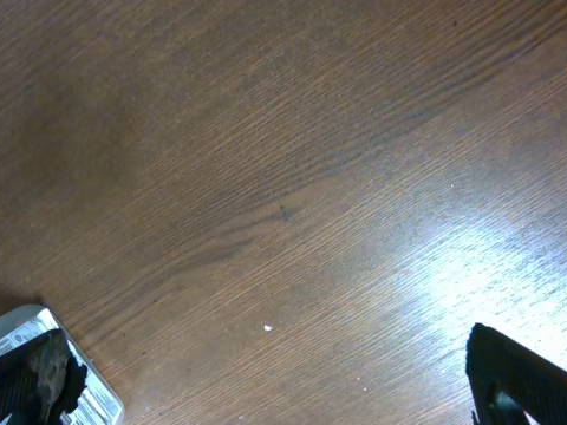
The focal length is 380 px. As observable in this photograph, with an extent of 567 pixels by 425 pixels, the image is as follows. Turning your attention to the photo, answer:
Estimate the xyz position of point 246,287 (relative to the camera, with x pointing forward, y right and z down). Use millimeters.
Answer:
(270, -27, 53)

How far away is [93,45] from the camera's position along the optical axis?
24.2 cm

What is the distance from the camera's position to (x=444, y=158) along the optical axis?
0.27 meters

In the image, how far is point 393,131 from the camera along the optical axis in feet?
0.86

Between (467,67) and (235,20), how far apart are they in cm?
15.6

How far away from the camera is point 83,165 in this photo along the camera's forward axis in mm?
251

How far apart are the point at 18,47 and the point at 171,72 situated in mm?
103

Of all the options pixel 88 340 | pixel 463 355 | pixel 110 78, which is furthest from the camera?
pixel 88 340

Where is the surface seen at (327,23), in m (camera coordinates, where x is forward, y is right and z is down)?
(0.252, 0.028, -0.124)

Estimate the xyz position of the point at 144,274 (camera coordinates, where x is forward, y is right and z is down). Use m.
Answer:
(0.264, -0.098, 0.044)

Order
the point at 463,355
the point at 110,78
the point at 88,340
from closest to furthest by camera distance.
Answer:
the point at 463,355 < the point at 110,78 < the point at 88,340

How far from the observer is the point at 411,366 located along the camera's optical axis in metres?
0.29

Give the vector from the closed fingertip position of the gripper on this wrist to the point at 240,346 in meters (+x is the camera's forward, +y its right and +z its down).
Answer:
(0.181, -0.024, 0.062)

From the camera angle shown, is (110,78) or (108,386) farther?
(108,386)

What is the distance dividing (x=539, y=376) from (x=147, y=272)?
0.784ft

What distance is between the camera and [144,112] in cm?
25.0

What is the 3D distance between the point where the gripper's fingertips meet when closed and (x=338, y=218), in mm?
182

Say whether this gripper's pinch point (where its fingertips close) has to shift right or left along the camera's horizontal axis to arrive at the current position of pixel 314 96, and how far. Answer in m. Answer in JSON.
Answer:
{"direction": "right", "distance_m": 0.028}

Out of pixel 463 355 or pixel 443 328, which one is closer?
pixel 463 355

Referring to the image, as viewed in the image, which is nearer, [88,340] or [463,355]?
[463,355]

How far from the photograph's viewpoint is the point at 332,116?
259 millimetres

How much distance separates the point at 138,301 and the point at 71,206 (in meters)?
0.08

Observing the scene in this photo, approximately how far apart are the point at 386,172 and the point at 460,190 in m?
0.05

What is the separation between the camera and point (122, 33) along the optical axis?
243 millimetres

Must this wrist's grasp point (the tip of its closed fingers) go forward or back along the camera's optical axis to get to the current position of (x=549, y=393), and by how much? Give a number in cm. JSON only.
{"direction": "back", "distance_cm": 2.6}

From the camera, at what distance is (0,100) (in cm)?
24.2

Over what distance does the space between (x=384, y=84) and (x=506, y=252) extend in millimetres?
145
